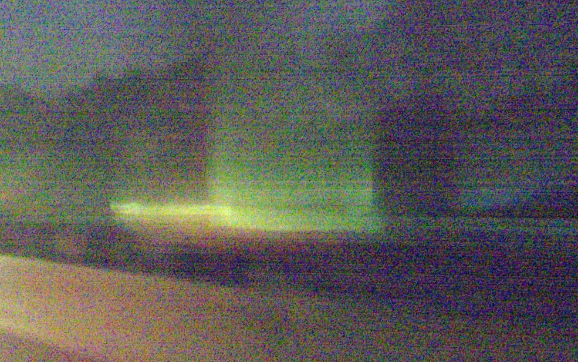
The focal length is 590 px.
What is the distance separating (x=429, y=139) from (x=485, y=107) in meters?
4.97

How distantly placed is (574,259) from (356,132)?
25.6 meters

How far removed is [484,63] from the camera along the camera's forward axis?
3255 centimetres

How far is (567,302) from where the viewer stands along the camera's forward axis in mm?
4333

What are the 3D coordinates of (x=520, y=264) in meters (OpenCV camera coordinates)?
(1.64, 0.59, 4.59)

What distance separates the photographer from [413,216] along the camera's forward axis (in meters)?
26.6

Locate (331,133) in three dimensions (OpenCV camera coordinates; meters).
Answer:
(2.09, -2.38, 30.72)

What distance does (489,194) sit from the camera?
92.5 feet

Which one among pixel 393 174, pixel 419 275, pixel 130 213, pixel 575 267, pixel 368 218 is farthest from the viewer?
pixel 130 213

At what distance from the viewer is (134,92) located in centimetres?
4332

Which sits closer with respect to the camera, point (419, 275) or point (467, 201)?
point (419, 275)

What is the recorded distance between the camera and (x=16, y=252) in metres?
7.96

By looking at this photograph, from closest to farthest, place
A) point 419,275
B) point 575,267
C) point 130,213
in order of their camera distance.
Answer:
point 575,267 < point 419,275 < point 130,213

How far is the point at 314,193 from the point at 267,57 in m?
26.8

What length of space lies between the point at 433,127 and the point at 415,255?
2507cm

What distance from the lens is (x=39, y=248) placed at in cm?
769

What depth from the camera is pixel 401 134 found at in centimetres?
2968

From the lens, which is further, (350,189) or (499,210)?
(350,189)

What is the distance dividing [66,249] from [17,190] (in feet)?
144

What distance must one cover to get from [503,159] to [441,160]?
255 centimetres

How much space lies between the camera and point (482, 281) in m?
4.61

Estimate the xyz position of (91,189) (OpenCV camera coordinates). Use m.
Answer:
(-14.31, 0.59, 40.88)

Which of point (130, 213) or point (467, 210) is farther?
point (130, 213)
